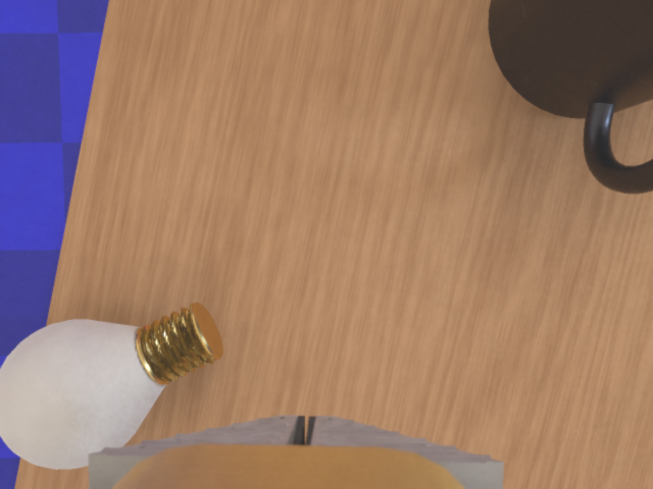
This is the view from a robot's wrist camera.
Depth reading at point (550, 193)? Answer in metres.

Its depth is about 0.241 meters.

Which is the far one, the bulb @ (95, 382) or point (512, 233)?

Point (512, 233) is the farther one.

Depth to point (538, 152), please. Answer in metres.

The camera is 0.240 meters from point (538, 152).

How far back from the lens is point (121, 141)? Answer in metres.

Looks like 0.238 meters.

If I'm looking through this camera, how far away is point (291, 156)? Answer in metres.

The depth is 0.239 meters.

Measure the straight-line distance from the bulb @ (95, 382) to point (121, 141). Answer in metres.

I get 0.107 meters.

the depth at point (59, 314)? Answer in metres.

Close to 0.242 meters.

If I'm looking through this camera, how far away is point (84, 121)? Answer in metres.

Estimated at 0.239 meters.

